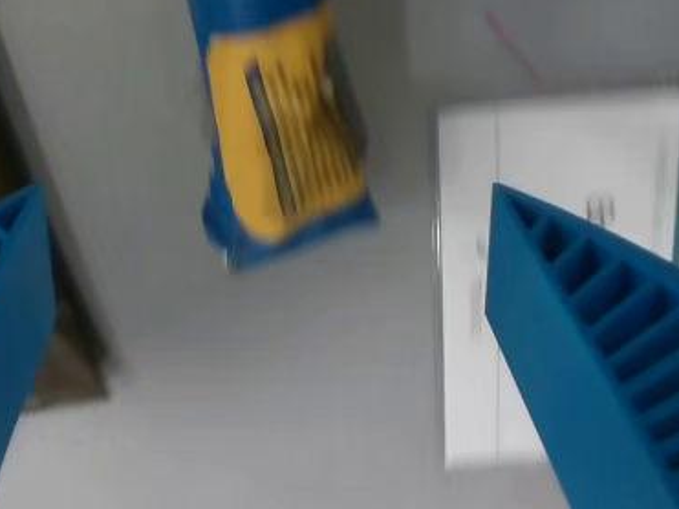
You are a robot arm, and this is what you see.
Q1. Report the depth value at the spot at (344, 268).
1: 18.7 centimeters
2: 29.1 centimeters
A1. 2

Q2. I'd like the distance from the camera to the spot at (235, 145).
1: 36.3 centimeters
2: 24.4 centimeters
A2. 2

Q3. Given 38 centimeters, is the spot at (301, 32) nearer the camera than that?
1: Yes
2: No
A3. 1

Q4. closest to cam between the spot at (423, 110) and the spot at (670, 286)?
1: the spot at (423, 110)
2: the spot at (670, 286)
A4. 2

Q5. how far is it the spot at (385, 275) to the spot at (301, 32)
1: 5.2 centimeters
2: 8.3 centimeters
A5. 2

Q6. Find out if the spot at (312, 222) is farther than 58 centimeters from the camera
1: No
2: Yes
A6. 1

